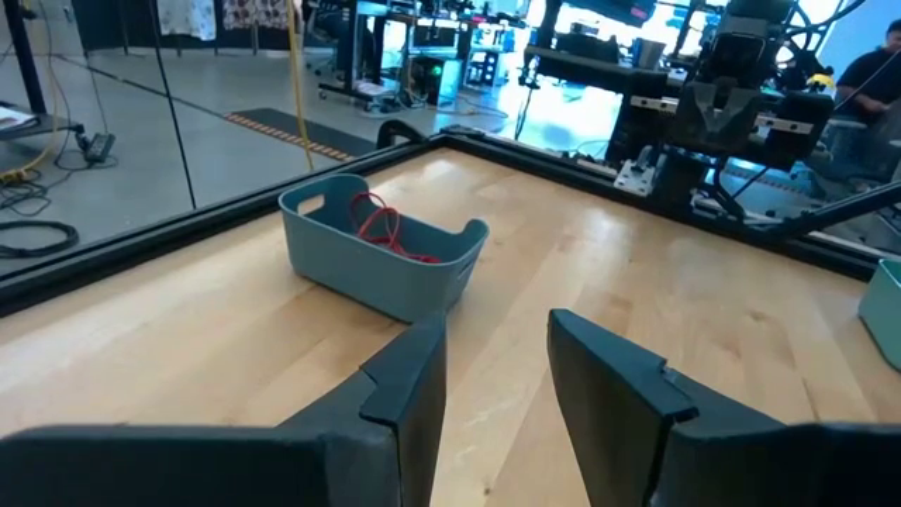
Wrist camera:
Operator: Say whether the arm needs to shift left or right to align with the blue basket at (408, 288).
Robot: Left.
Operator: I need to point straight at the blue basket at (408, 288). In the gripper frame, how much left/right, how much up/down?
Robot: Left by 4.2 centimetres, down by 7.2 centimetres.
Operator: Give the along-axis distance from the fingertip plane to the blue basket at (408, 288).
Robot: 19.3 centimetres.
